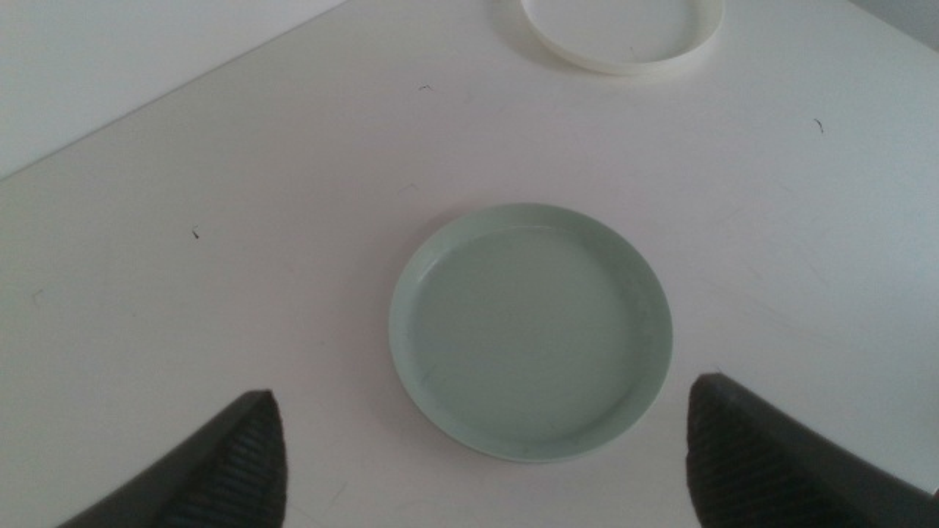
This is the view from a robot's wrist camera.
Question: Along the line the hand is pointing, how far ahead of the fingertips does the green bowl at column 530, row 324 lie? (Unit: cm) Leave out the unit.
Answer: 32.3

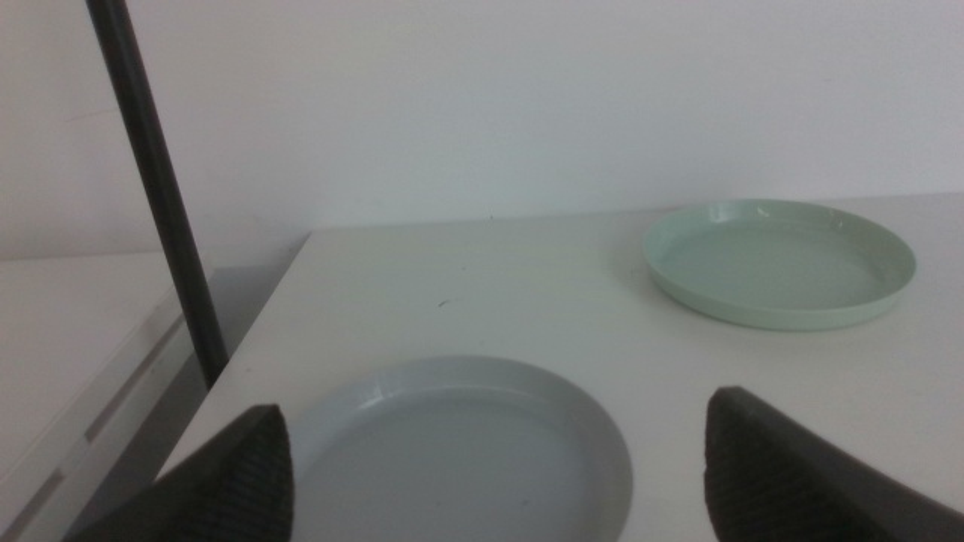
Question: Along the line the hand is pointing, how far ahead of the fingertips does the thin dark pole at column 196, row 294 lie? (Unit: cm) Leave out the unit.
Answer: 33.5

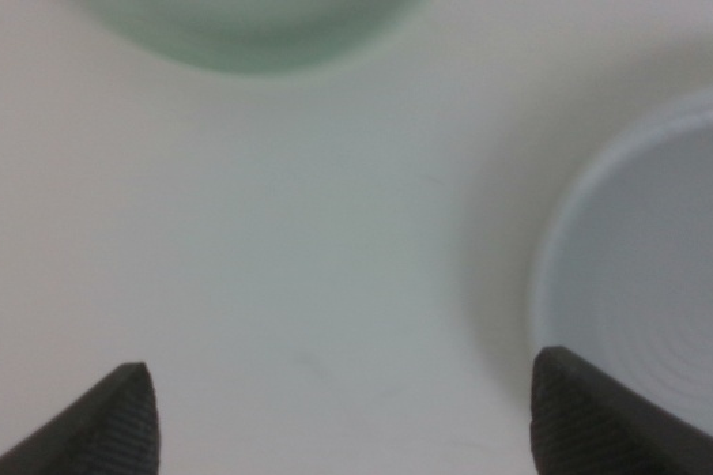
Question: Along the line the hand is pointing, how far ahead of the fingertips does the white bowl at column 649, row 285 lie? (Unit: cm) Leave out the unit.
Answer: 14.6

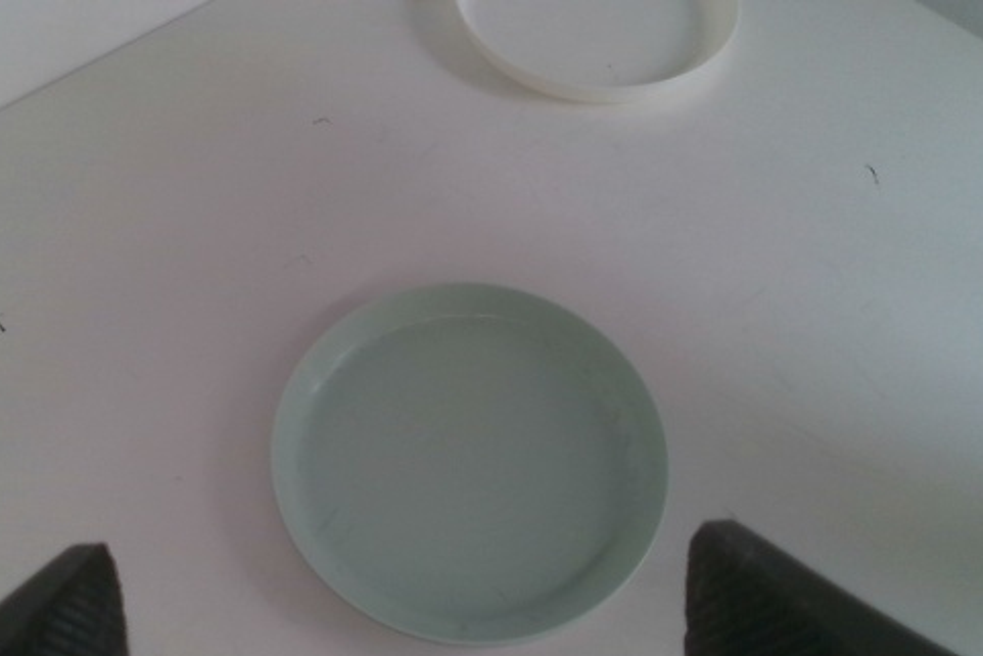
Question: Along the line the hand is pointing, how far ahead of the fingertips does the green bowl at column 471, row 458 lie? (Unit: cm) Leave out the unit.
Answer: 31.8

